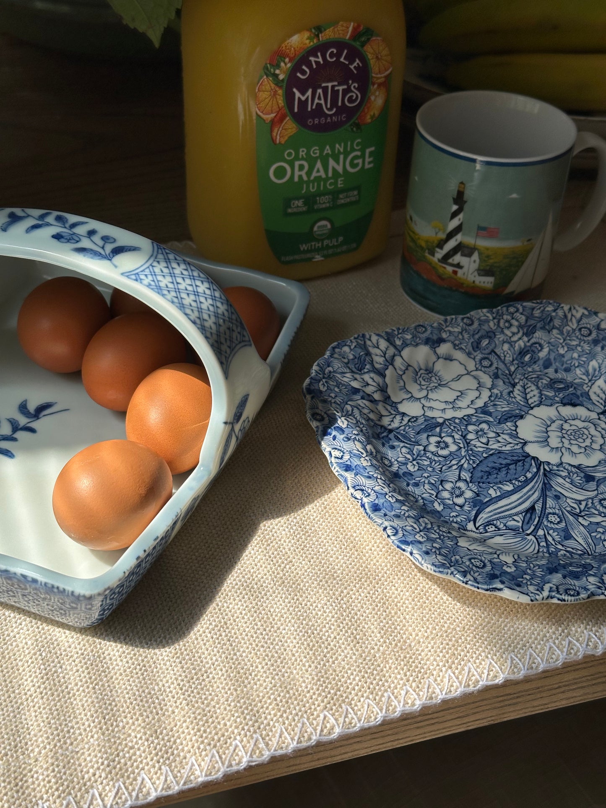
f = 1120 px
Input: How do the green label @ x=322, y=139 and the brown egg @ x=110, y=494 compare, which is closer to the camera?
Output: Looks like the brown egg.
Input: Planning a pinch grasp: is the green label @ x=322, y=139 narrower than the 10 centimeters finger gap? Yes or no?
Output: Yes
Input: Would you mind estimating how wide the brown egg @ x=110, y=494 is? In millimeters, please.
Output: Around 44 millimeters across.
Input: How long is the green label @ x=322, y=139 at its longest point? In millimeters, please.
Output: It's 129 millimeters long.
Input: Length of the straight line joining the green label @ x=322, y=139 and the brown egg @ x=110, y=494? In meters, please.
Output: Approximately 0.237 meters.
